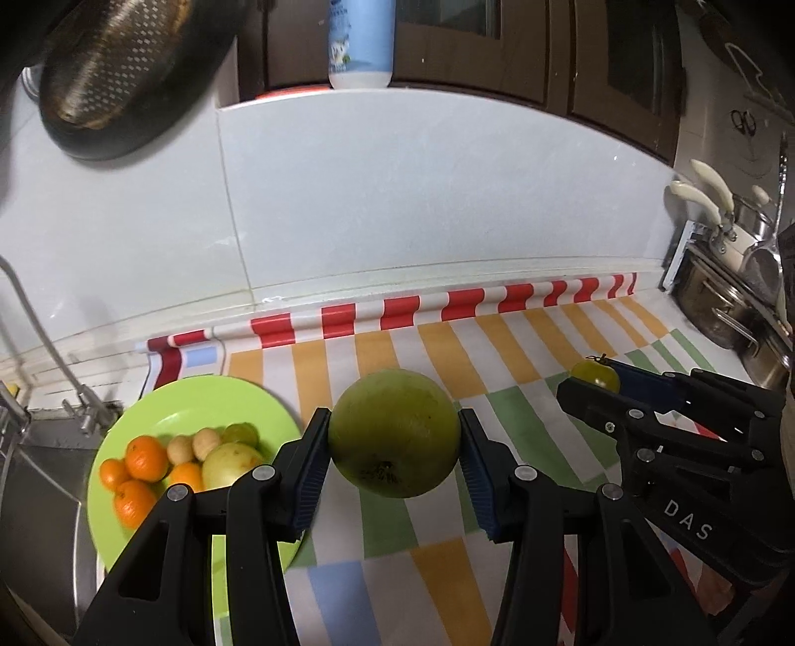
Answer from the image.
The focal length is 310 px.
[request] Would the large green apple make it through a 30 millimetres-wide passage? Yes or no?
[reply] No
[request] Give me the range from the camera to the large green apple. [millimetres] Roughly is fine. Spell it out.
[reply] Ninety-one millimetres
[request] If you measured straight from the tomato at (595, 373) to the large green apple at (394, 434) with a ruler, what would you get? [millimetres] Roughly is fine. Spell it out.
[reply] One hundred ten millimetres
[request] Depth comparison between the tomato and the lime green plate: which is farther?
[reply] The lime green plate
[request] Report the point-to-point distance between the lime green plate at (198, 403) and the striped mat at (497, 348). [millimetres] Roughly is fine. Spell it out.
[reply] Three hundred four millimetres
